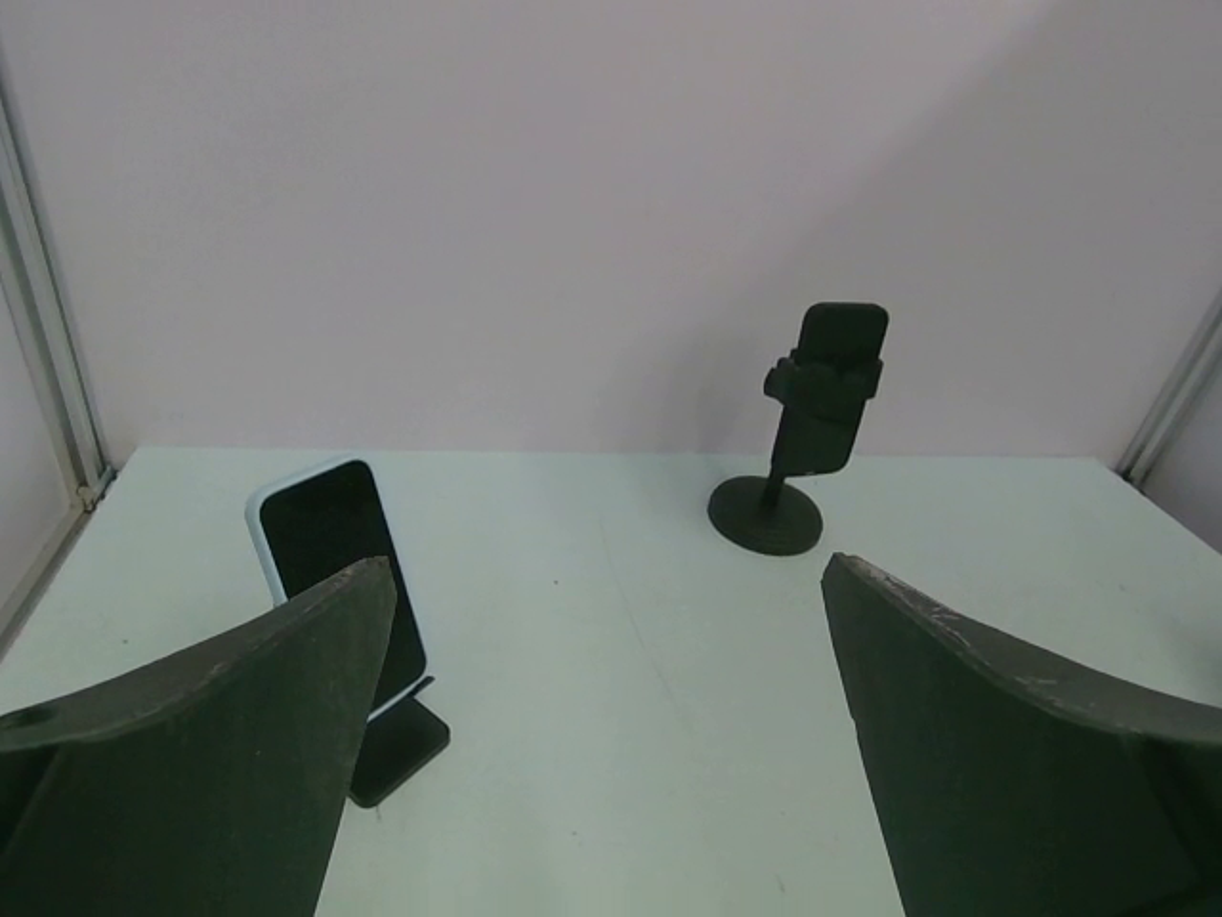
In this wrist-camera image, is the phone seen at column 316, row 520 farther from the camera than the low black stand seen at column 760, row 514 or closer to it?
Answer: Closer
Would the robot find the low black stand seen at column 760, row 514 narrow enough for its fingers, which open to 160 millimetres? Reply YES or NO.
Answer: YES
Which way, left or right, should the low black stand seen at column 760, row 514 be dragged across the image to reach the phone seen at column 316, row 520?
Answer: Left
